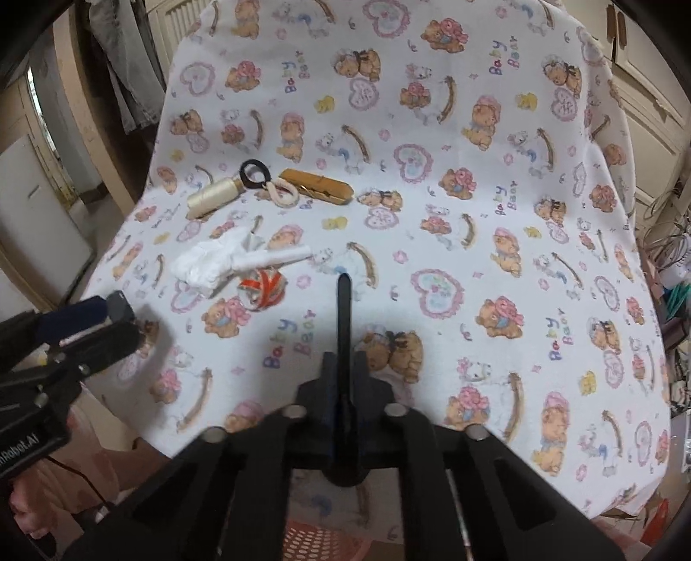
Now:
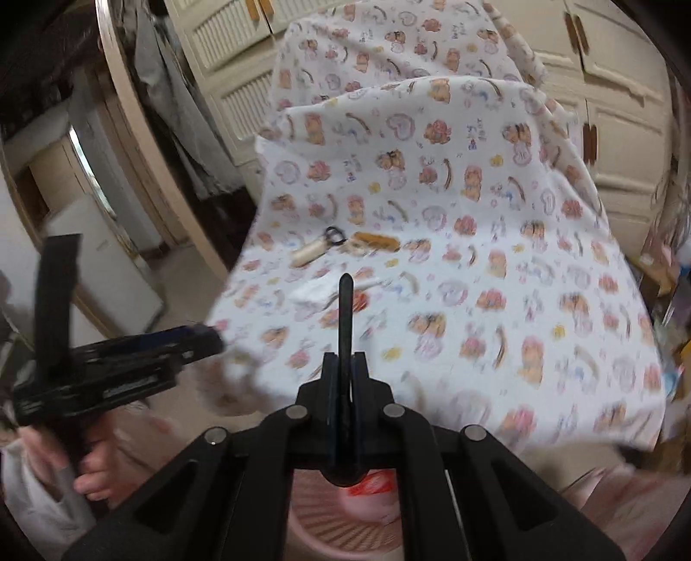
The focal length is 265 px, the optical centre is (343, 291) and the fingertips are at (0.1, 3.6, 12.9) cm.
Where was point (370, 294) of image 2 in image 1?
[289, 276]
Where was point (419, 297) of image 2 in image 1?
[378, 293]
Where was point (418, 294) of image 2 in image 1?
[377, 285]
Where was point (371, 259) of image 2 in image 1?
[302, 213]
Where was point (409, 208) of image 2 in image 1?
[376, 141]
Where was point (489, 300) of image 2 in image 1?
[499, 314]
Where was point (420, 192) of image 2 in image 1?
[398, 119]
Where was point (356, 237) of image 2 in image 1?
[284, 176]
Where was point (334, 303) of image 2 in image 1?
[228, 287]
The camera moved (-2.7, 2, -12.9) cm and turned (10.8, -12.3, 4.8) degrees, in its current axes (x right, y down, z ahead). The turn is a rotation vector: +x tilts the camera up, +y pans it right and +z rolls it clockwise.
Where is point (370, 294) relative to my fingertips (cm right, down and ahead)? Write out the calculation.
Match in image 1: (289, 276)
Lens distortion: small
Without the rotation = (289, 276) rotated by (-10.8, 12.3, -4.8) degrees = (348, 328)
Disparity in y = 328 - 294 = 34 px
Pixels from centre = 328 - 291 = 37 px
Depth = (focal length × move down - pixels from centre × move ahead) / disparity = (265 × 2 - 37 × (-12.9)) / 34 = (530 - (-477.3)) / 34 = 1007.3 / 34 = 29.6 cm
Right of the camera = (x - centre x) × depth / focal length = (370 - 343) × 29.6 / 265 = 3.0 cm
Down from the camera = (y - centre y) × depth / focal length = (294 - 291) × 29.6 / 265 = 0.3 cm
From the fingertips = (right, down, depth) - fingertips = (3.0, 0.3, 29.6) - (0.1, 3.6, 12.9) = (2.9, -3.3, 16.7) cm
Between the fingers? no
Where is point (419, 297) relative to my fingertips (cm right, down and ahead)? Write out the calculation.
Match in image 1: (378, 293)
Lens distortion: small
Without the rotation = (378, 293) rotated by (-10.8, 12.3, -4.8) degrees = (442, 340)
Disparity in y = 340 - 297 = 43 px
Pixels from centre = 340 - 291 = 49 px
Depth = (focal length × move down - pixels from centre × move ahead) / disparity = (265 × 2 - 49 × (-12.9)) / 43 = (530 - (-632.1)) / 43 = 1162.1 / 43 = 27.0 cm
Right of the camera ≈ 8.0 cm
Down from the camera ≈ 0.7 cm
From the fingertips = (right, down, depth) - fingertips = (8.0, 0.7, 27.0) - (0.1, 3.6, 12.9) = (7.9, -2.9, 14.1) cm
Between the fingers? no
